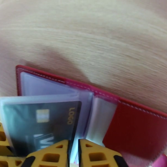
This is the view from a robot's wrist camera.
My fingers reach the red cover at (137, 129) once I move 44 mm to the right, 25 mm up and 10 mm back.
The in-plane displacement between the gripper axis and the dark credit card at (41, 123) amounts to 25 mm to the left and 24 mm up.
